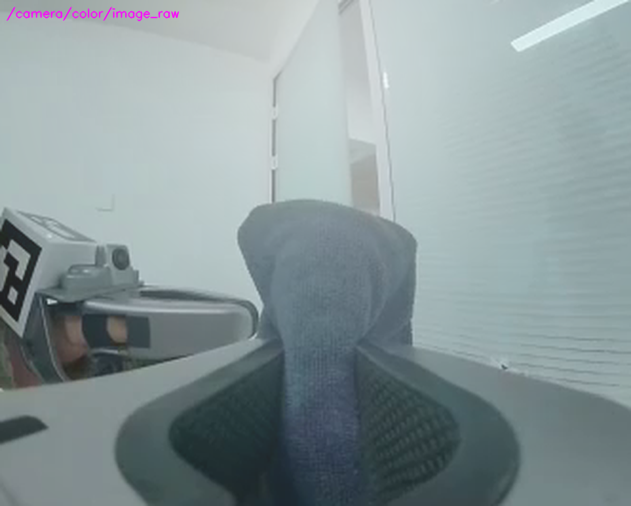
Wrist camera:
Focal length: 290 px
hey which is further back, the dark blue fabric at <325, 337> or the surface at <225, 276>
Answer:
the surface at <225, 276>
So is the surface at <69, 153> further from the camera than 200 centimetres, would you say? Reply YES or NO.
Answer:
NO
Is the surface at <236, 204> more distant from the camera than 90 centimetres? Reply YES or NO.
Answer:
YES
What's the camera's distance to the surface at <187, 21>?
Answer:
about 135.4 centimetres
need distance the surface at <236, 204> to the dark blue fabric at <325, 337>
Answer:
about 155.6 centimetres
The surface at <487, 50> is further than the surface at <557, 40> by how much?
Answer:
about 14.4 centimetres
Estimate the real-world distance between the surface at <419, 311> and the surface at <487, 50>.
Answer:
about 72.6 centimetres
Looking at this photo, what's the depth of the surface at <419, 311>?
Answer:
about 81.1 centimetres
